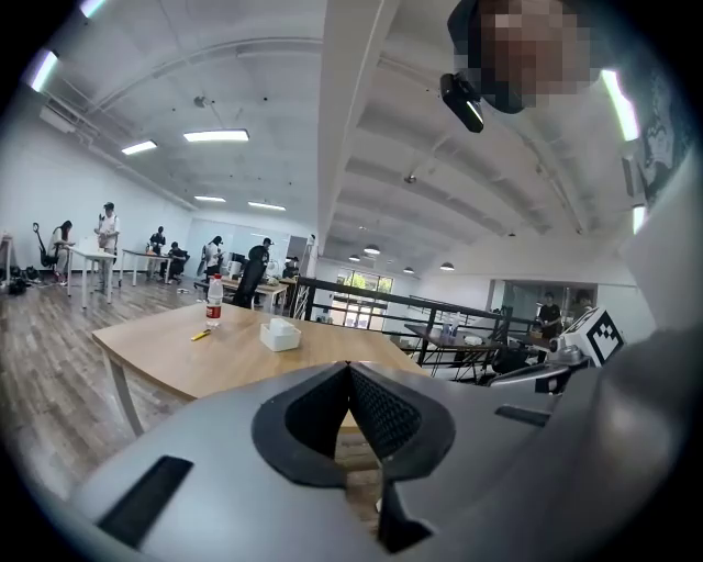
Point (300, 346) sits 25.8 inches from the camera.
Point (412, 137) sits 83.2 inches from the camera.
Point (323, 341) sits 29.9 inches from the camera.
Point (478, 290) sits 189.8 inches from the camera.
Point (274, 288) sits 90.2 inches from the camera.
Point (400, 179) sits 135.1 inches from the camera.
